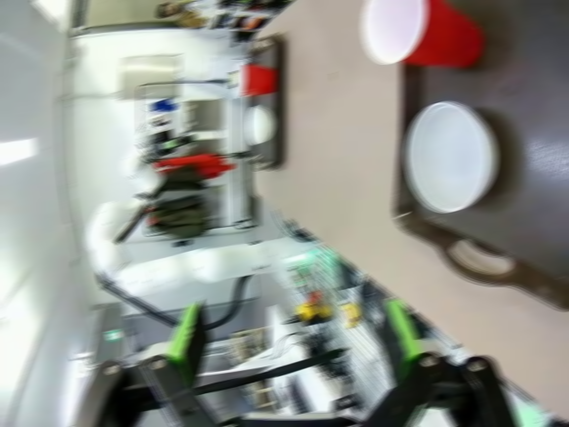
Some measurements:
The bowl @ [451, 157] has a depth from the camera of 0.3 m.
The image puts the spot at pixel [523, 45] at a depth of 0.2 m.
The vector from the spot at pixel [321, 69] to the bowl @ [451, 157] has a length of 0.4 m.
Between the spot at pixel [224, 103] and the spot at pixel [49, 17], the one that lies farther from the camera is the spot at pixel [224, 103].
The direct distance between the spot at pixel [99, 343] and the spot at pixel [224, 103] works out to 3.9 m.
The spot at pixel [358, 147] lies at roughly 0.5 m from the camera.
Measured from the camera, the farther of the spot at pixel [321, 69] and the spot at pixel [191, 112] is the spot at pixel [191, 112].
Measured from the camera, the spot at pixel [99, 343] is 4.0 m away.
